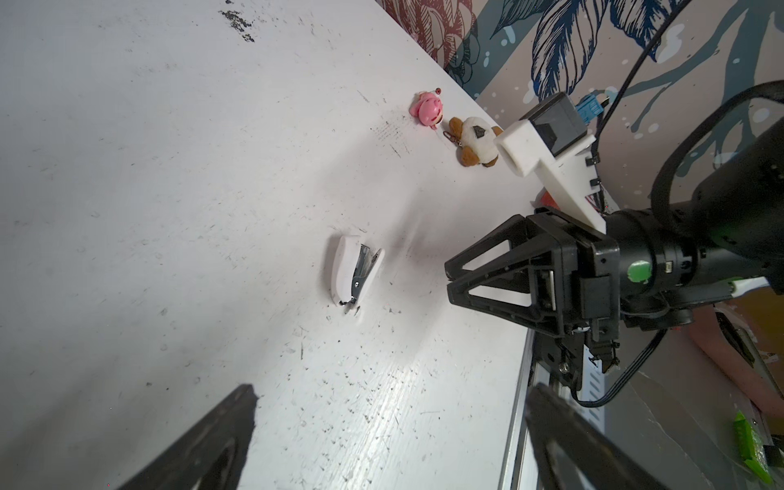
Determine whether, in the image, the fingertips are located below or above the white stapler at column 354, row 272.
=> Below.
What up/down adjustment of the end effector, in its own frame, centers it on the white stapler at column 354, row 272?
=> Down 5.0cm.
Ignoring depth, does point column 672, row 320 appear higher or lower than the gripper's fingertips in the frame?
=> Higher.
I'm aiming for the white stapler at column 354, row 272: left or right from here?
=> Left.
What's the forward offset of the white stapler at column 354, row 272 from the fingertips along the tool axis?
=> Approx. 15.1cm.
